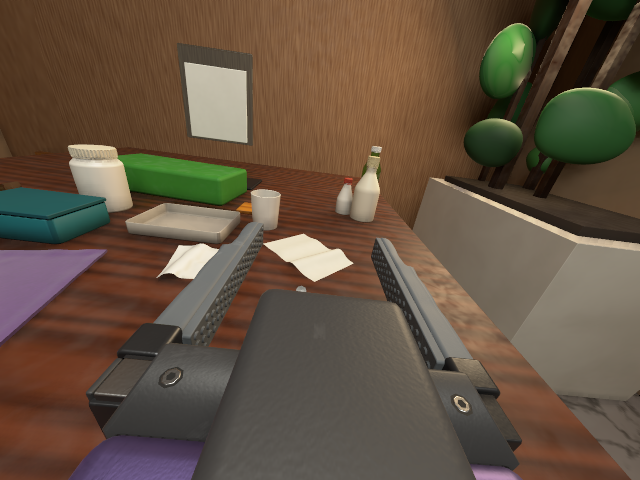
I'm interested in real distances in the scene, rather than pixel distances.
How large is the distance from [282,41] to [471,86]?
1.523 m

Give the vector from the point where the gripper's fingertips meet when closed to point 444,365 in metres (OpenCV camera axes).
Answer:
(0.043, 0.042, -0.092)

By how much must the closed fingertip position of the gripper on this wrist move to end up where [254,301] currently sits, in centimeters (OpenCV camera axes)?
(-10.1, 9.5, 18.8)

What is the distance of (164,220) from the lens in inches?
22.25

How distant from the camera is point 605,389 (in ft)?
3.588

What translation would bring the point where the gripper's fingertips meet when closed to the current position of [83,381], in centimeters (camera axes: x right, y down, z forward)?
(-23.3, 14.0, 5.8)

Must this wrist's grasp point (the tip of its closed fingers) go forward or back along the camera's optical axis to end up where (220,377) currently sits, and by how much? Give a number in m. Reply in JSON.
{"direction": "back", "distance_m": 0.116}

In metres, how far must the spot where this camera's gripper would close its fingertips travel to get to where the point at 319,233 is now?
0.453

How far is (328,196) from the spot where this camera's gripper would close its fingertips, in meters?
0.839

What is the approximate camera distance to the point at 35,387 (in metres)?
0.217

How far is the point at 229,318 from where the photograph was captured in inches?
12.60

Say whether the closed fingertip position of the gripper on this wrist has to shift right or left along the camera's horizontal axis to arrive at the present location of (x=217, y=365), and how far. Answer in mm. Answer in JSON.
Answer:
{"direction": "left", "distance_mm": 24}

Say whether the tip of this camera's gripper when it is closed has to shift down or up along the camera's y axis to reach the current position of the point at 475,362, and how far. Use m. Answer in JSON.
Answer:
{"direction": "down", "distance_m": 0.040}

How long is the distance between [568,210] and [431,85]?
1367 mm

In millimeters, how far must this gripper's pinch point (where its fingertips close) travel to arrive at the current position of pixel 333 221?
554

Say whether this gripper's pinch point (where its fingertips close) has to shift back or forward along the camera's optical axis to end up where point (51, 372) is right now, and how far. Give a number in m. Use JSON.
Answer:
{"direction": "forward", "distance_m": 0.061}

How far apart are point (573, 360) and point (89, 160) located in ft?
6.086

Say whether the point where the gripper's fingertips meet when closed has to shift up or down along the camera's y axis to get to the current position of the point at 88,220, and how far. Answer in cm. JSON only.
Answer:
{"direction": "up", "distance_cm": 4.1}

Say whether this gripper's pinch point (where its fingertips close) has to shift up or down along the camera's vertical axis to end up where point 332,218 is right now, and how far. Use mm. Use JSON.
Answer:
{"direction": "up", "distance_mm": 70}

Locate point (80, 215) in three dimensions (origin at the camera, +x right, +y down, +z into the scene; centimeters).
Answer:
(-47.5, -4.9, 45.4)
